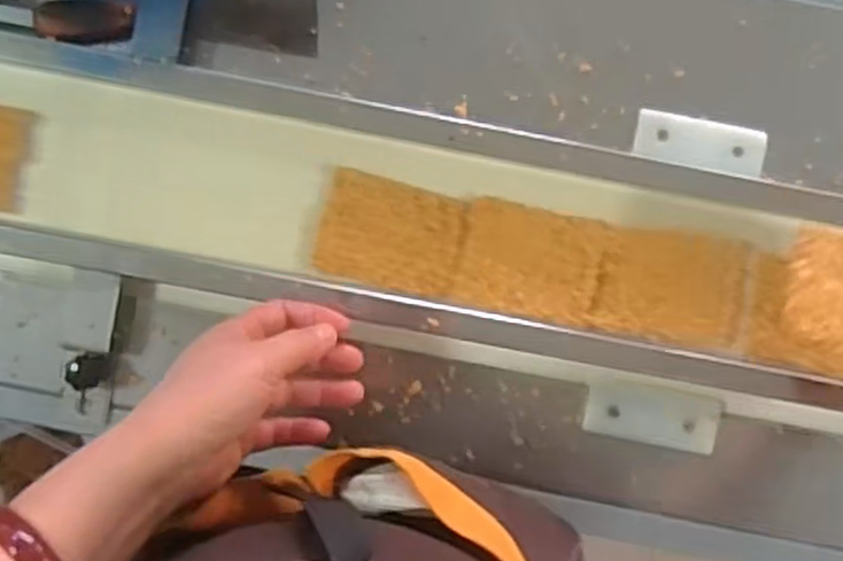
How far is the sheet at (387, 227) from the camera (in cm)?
56.8
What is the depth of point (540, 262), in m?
0.57
